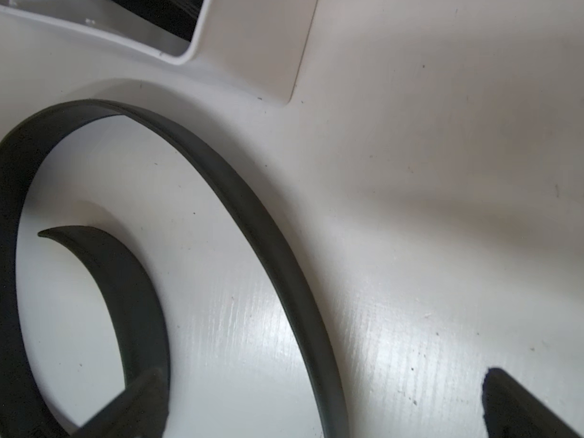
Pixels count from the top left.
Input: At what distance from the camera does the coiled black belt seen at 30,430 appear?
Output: about 0.283m
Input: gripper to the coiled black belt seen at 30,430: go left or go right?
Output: left
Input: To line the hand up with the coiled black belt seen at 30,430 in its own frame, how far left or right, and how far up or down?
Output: 0.256m to the left and 0.203m down
